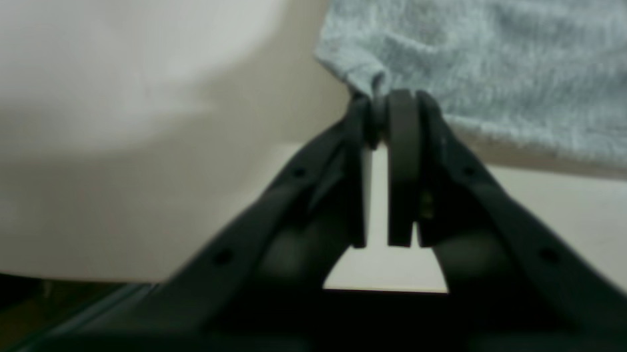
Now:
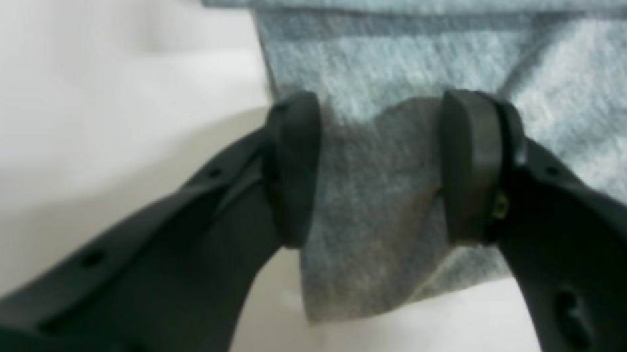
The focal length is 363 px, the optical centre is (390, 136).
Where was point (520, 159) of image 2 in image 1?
on the gripper
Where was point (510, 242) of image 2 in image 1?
on the gripper
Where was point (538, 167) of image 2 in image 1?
on the gripper
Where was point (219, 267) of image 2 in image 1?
on the gripper
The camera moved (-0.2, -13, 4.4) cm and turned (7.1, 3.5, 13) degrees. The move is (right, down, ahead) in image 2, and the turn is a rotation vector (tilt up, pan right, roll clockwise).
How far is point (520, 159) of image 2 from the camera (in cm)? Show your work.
In image 1: it moves with the camera, so can't triangulate
Depth: about 8.4 cm
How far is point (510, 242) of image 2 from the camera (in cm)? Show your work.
In image 1: it moves with the camera, so can't triangulate
Depth: about 9.0 cm
